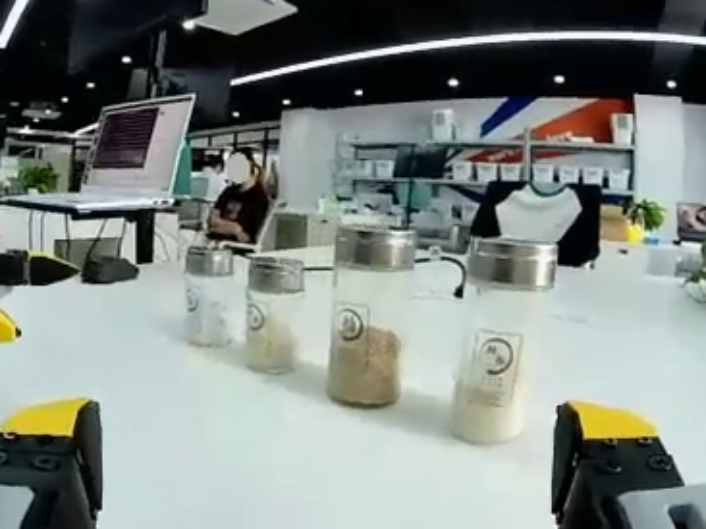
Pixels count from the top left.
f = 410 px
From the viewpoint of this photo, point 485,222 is 1.32 metres away.
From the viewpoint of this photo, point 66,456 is 0.07 metres away.
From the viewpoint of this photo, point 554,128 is 4.57 metres away.
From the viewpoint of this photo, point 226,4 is 2.75 metres away.
